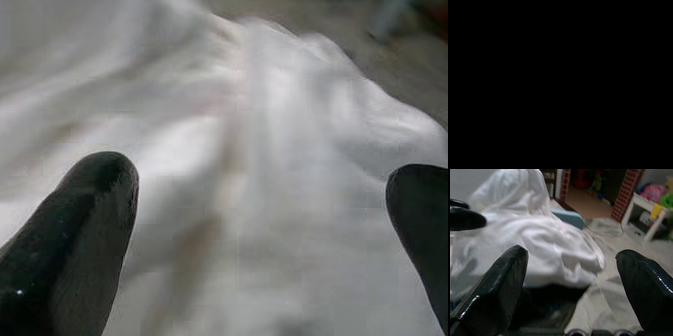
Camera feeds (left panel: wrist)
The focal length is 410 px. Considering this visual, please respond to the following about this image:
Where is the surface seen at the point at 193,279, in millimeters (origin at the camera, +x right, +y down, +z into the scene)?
(-11, 40, 148)

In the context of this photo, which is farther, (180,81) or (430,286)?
(180,81)

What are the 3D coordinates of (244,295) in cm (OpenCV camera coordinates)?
(0.7, 4.5, 14.4)

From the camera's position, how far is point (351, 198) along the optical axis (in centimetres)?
16.7

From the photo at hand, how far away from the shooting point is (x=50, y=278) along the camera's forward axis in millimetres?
60

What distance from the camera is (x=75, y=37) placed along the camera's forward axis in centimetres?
15.3

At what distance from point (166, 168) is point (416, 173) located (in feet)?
0.280

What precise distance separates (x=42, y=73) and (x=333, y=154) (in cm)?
11.9

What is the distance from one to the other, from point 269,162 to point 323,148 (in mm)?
28

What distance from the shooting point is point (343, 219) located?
161mm

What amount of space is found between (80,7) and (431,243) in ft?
0.453

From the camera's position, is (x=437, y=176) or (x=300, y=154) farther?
(x=300, y=154)

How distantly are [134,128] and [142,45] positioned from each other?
0.113 feet

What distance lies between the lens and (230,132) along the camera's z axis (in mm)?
162

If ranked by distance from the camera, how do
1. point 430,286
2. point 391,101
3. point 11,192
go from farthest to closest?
point 391,101 > point 11,192 > point 430,286

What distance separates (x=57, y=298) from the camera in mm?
61

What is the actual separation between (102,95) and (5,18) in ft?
0.136

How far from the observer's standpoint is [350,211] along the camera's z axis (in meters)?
0.164

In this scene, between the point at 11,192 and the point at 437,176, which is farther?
the point at 11,192

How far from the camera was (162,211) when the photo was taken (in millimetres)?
142

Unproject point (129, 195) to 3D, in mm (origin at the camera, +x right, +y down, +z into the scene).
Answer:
(-23, 7, 100)

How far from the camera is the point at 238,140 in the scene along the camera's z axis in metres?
0.161

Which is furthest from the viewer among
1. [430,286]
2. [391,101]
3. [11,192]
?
[391,101]
